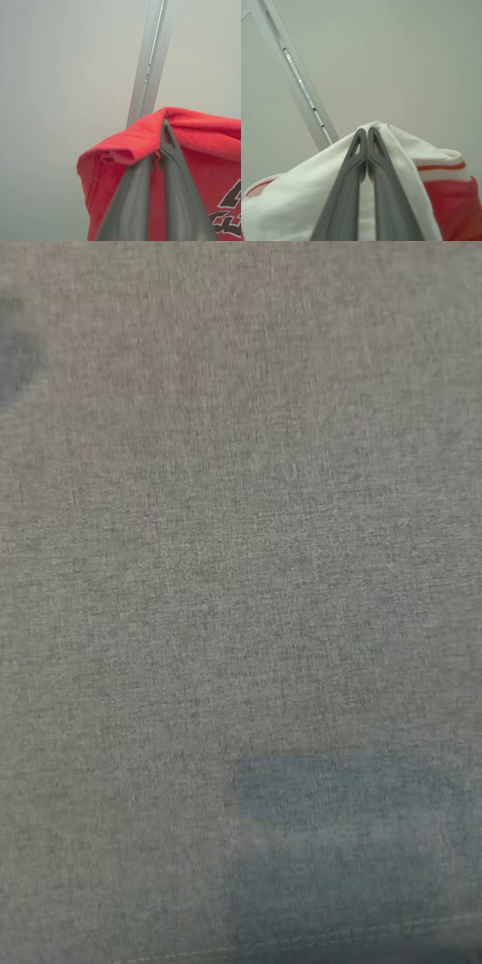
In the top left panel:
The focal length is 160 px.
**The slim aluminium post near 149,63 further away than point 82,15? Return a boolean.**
true

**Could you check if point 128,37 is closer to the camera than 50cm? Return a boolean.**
true

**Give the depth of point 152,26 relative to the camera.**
39.0cm

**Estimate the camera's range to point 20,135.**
42.6cm

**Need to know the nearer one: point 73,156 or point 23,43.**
point 23,43

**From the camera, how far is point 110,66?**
40.9cm

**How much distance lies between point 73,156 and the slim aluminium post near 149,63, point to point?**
32.1cm

